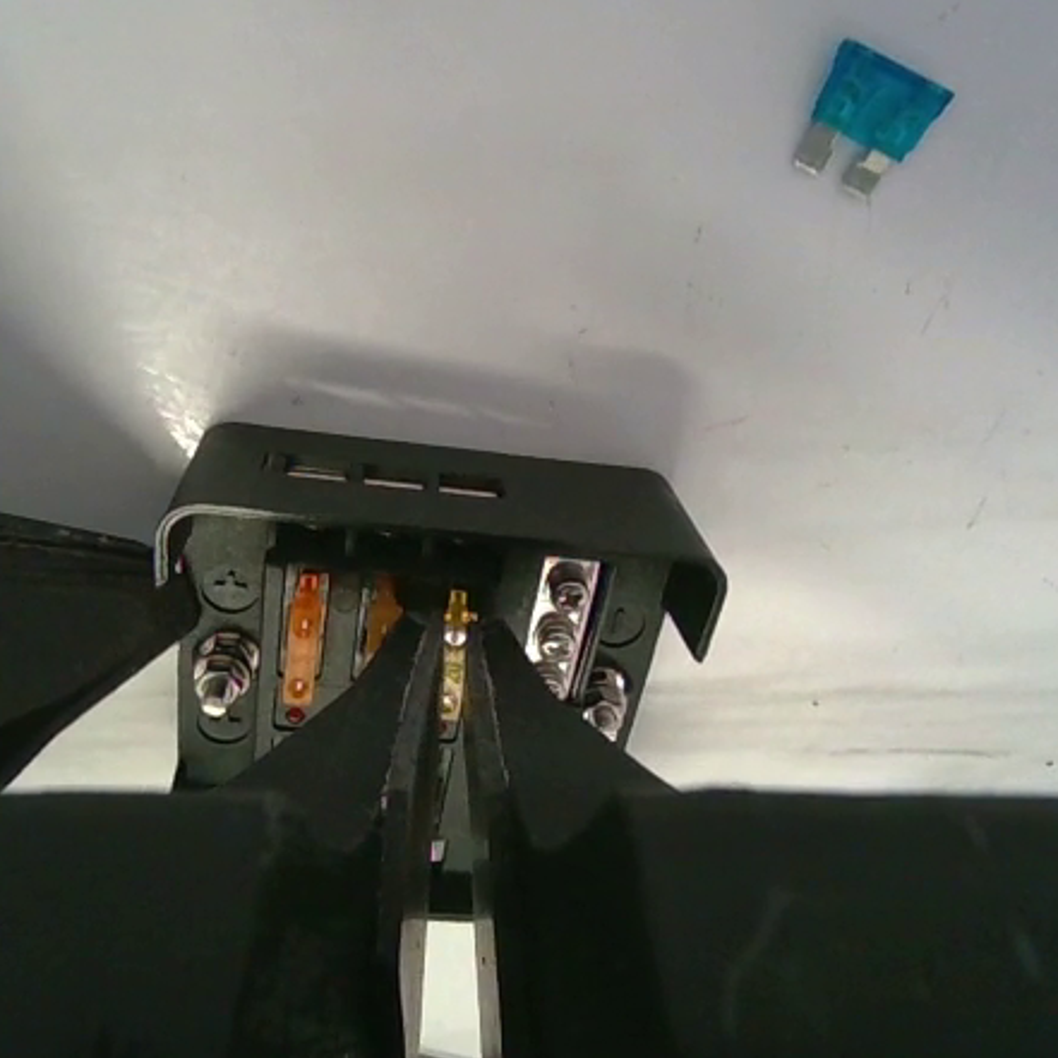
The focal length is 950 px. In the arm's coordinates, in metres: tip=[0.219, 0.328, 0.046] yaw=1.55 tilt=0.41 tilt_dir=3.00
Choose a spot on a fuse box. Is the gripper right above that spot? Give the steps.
Fuse box: at (416, 505)
Where the gripper would land: (433, 628)
Offset right in the picture ≈ -0.002 m
Offset up in the picture ≈ 0.020 m
Picture right, in the arm's axes = (cos(yaw), sin(yaw)) = (cos(1.55), sin(1.55)) = (0.021, 1.000)
Picture up, in the arm's axes = (-sin(yaw), cos(yaw)) = (-1.000, 0.021)
Move = offset right × picture right + offset up × picture up = -0.002 × (0.021, 1.000) + 0.020 × (-1.000, 0.021) = (-0.020, -0.002) m
Goal = tip + move = (0.219, 0.328) + (-0.020, -0.002) = (0.199, 0.326) m
Distance to move = √((-0.020)² + (-0.002)²) = 0.02010 m
Lined up (within 0.02 m)? 0.02010 ≥ 0.02, so no
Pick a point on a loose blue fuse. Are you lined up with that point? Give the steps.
Loose blue fuse: at (876, 113)
Where the gripper would land: (433, 628)
Offset right in the picture ≈ 0.069 m
Offset up in the picture ≈ 0.073 m
Picture right, in the arm's axes = (cos(yaw), sin(yaw)) = (cos(1.55), sin(1.55)) = (0.021, 1.000)
Picture up, in the arm's axes = (-sin(yaw), cos(yaw)) = (-1.000, 0.021)
Move = offset right × picture right + offset up × picture up = 0.069 × (0.021, 1.000) + 0.073 × (-1.000, 0.021) = (-0.072, 0.071) m
Goal = tip + move = (0.219, 0.328) + (-0.072, 0.071) = (0.147, 0.399) m
Distance to move = √((-0.072)² + 0.071²) = 0.101 m
Lined up (within 0.02 m)? 0.101 ≥ 0.02, so no
